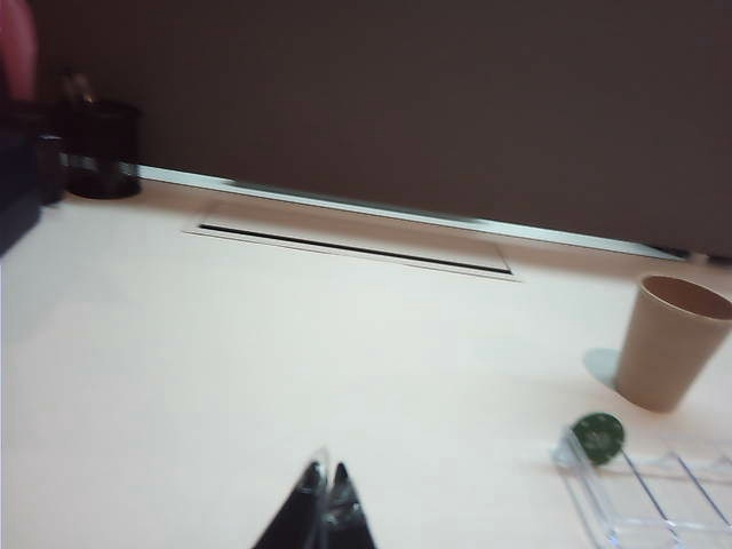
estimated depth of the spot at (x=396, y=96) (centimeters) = 65
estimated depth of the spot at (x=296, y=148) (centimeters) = 68
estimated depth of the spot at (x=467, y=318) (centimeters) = 51
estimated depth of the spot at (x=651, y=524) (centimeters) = 31
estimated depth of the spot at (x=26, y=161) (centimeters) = 49
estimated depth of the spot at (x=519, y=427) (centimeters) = 37
